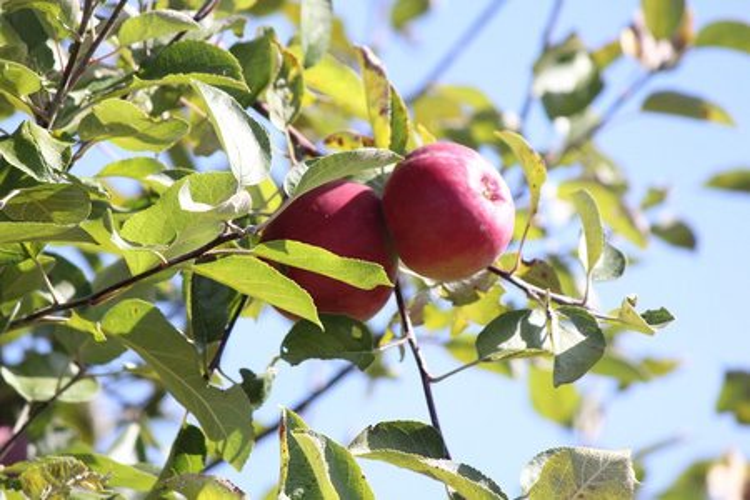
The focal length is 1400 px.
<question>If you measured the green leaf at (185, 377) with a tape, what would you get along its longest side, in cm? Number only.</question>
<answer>9.8</answer>
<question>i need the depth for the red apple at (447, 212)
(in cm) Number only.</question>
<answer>74.6</answer>
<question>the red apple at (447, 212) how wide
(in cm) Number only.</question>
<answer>7.3</answer>
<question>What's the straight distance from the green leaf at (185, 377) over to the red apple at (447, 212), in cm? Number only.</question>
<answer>16.4</answer>
